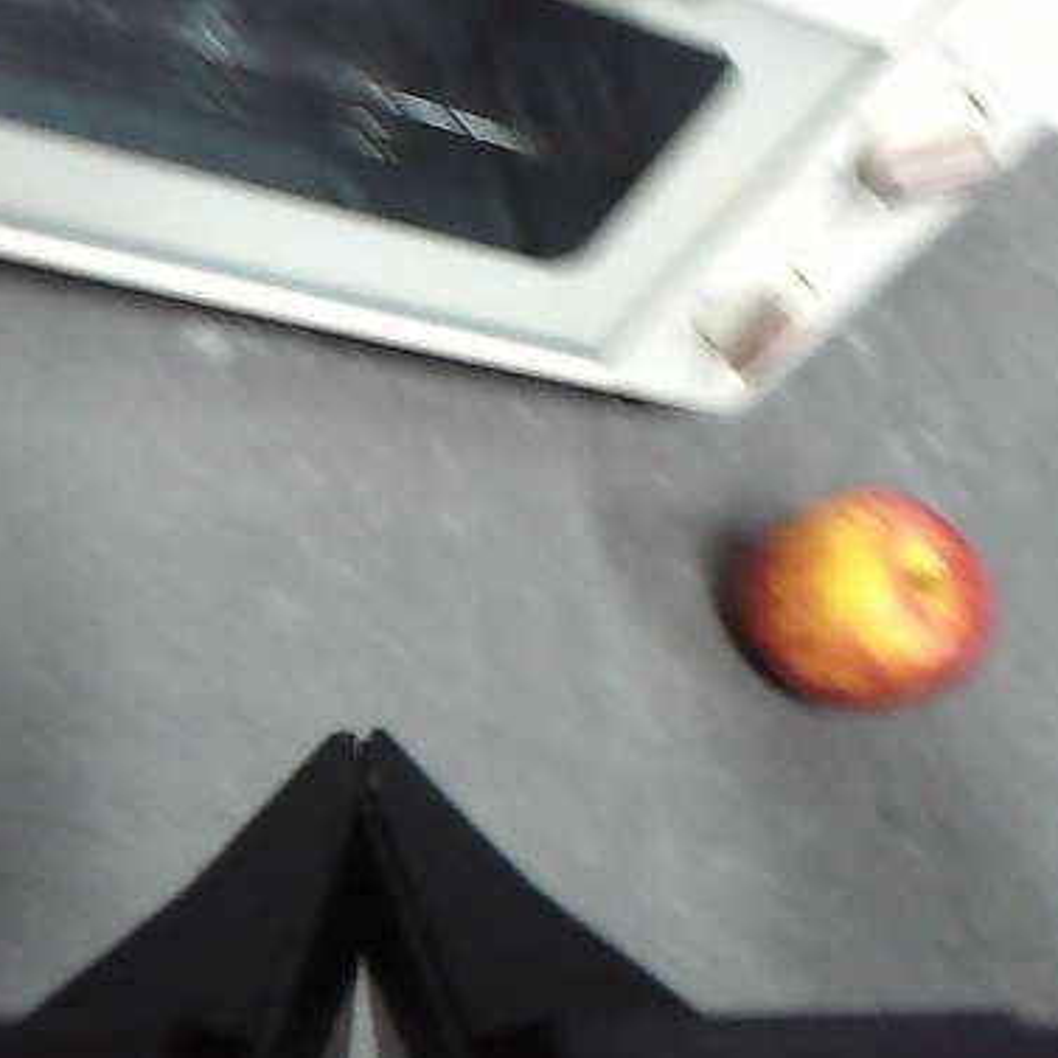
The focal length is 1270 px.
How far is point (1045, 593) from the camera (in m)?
0.560
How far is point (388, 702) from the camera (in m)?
0.376
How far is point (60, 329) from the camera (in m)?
0.402
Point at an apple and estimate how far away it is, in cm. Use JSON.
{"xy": [865, 593], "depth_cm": 42.1}
